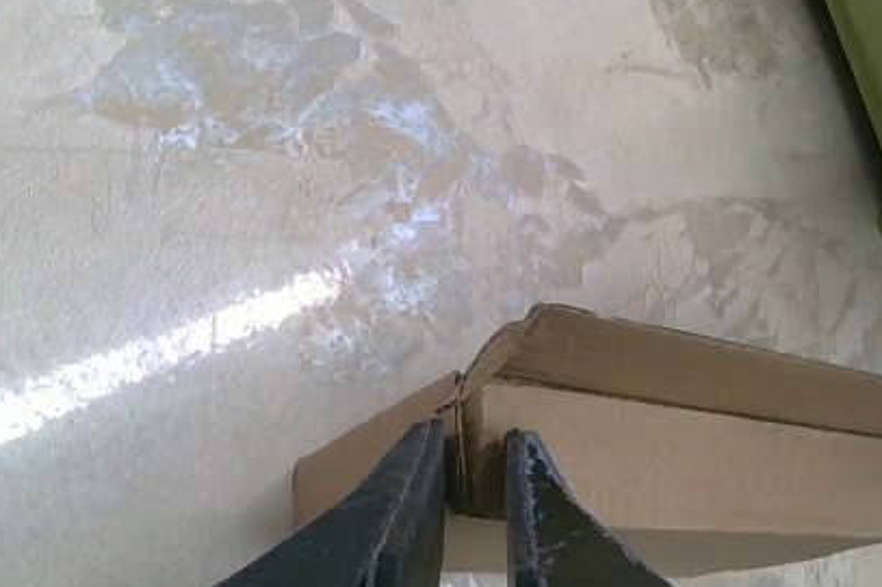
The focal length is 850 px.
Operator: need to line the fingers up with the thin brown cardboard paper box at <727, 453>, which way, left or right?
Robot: Right
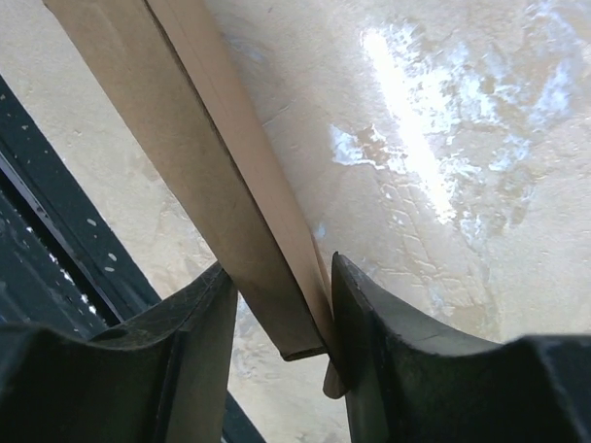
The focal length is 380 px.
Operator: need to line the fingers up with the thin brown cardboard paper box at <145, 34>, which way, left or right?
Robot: Left
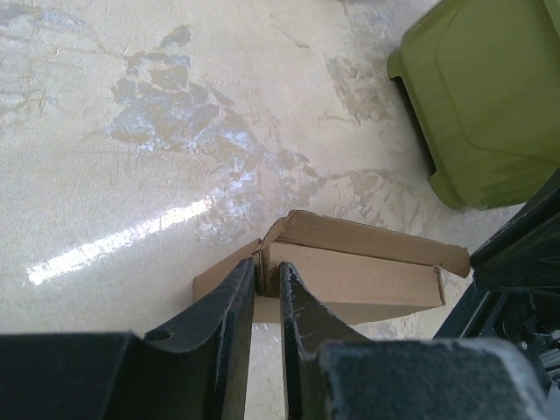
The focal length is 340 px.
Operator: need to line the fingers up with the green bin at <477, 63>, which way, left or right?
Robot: Right
